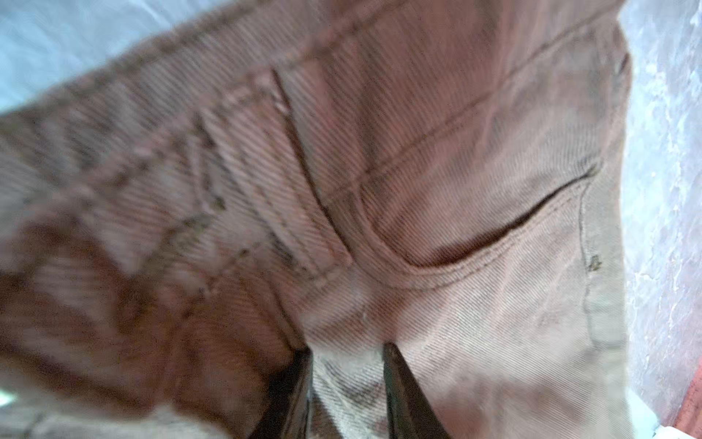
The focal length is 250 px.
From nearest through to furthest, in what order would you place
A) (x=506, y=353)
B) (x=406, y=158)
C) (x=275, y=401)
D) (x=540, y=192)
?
(x=275, y=401), (x=406, y=158), (x=540, y=192), (x=506, y=353)

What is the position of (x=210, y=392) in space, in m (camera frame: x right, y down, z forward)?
(-0.048, 0.056, 0.085)

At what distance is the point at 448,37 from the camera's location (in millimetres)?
81

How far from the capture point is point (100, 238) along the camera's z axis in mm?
66

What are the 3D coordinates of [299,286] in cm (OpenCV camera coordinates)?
(-1.7, 2.3, 8.7)

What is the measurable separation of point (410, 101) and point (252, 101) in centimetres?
5.0

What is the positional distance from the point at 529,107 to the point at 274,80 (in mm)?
97

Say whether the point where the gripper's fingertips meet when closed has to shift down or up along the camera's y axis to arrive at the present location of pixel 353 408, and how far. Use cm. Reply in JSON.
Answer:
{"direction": "down", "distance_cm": 2.3}

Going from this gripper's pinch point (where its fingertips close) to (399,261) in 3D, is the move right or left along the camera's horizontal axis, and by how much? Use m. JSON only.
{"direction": "right", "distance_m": 0.020}

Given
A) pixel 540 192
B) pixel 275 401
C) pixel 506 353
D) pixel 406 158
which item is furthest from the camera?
pixel 506 353

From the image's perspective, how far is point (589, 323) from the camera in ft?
0.514

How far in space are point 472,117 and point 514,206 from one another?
0.152 feet

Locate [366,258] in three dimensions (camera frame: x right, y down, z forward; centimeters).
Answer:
(0.7, 1.4, 9.2)

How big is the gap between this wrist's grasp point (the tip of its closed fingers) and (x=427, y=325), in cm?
3.8

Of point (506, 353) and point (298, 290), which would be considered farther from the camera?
point (506, 353)

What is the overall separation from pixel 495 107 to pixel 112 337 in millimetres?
146

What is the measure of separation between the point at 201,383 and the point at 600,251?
8.10 inches

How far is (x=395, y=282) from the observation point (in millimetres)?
97

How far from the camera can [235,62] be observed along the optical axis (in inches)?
2.60

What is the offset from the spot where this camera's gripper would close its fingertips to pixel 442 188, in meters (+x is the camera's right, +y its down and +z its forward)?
(0.038, -0.062, 0.002)

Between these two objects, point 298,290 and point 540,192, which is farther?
point 540,192

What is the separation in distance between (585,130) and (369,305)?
0.394 feet

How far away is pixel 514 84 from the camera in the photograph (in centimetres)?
9.3

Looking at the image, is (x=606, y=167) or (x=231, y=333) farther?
(x=606, y=167)

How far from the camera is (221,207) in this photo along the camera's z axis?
0.074m

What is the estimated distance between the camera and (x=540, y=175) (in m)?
0.110

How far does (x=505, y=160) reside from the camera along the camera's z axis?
102 mm
